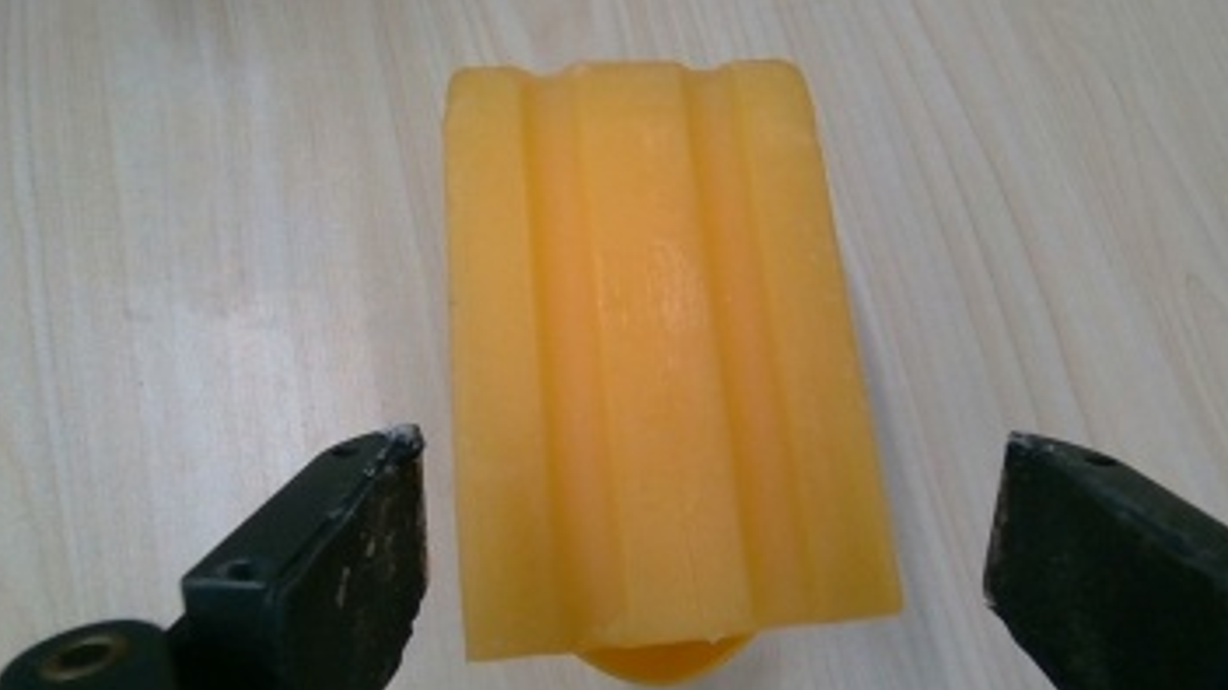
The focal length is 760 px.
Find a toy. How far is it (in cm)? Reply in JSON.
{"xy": [662, 345], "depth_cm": 13.0}
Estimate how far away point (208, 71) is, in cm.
23.6
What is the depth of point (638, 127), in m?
0.141
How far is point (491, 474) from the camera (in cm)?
12.3
